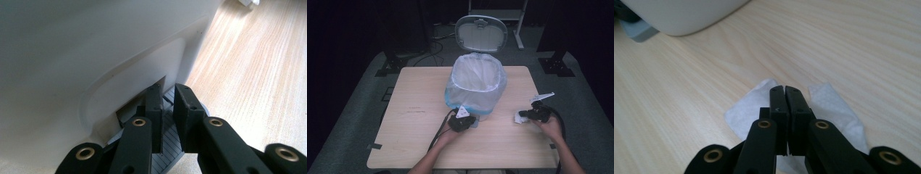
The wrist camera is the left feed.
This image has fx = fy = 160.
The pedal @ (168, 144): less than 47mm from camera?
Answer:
no
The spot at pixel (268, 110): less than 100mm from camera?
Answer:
no
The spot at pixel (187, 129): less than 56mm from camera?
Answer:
no
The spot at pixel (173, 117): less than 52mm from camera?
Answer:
no
